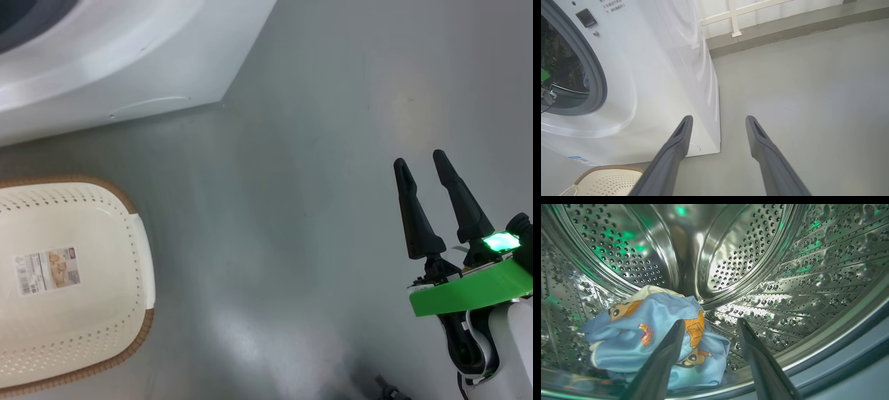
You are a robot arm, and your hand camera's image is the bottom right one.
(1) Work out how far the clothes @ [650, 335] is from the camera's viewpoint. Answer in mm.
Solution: Roughly 132 millimeters.
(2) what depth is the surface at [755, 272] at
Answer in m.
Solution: 0.364 meters from the camera.
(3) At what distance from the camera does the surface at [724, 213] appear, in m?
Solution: 0.257 meters.
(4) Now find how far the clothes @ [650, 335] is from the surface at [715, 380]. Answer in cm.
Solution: Looks like 8.6 centimeters.
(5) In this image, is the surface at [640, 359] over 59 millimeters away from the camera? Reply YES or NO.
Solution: YES
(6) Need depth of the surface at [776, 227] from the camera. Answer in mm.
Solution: Around 309 millimeters.
